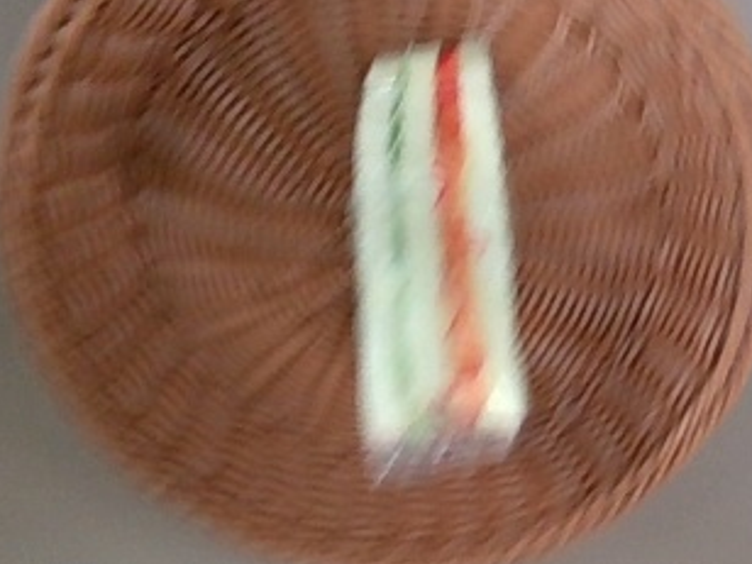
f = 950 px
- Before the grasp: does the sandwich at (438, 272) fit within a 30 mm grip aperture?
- nope
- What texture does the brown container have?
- A woven, wicker-like texture
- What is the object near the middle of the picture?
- It is a sandwich with white bread and red and green fillings.
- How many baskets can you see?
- You can see one basket.
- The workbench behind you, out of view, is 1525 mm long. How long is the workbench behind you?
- 1525 mm
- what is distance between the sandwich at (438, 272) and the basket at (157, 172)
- around 146 mm
